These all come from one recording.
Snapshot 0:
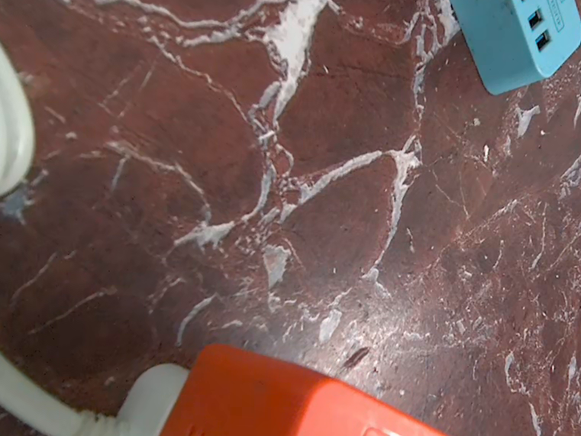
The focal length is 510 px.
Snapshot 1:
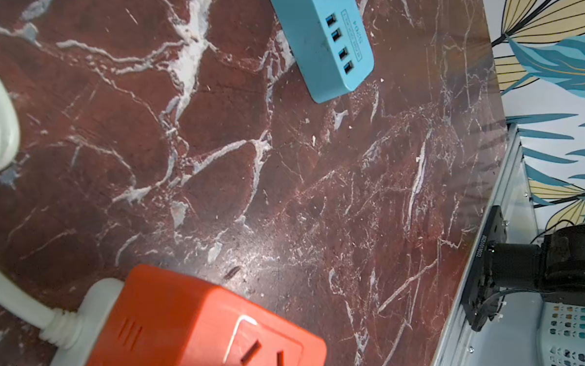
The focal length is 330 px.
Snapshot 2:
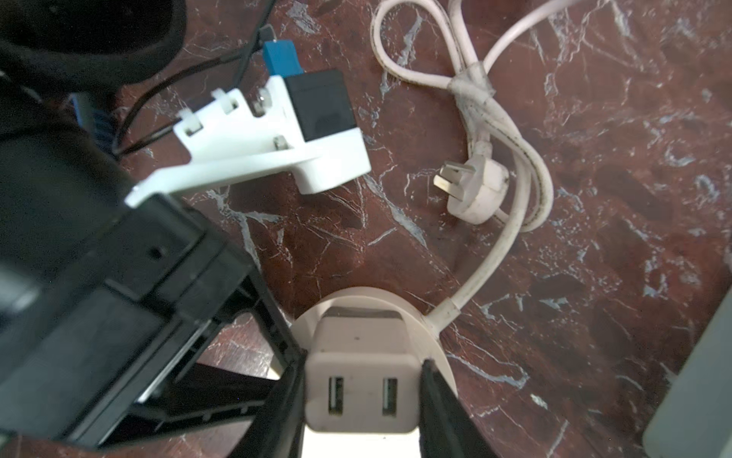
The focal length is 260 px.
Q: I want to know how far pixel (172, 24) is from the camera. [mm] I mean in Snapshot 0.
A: 174
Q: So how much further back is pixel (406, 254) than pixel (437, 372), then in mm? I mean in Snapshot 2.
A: 89
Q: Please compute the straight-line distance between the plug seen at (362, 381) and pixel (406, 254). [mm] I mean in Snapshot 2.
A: 99
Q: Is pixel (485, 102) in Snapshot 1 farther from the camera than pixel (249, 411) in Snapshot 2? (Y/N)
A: Y.
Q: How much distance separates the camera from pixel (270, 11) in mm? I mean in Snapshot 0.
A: 191
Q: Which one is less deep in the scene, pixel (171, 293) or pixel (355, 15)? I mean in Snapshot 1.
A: pixel (171, 293)
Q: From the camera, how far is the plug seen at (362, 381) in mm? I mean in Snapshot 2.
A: 84
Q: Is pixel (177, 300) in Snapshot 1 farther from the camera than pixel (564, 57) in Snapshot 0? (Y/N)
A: N.
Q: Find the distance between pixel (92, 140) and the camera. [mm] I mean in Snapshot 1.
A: 147
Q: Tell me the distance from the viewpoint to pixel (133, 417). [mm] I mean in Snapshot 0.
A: 149
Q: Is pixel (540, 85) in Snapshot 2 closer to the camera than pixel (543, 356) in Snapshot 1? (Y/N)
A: Y.
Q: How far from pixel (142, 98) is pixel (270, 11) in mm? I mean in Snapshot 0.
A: 55
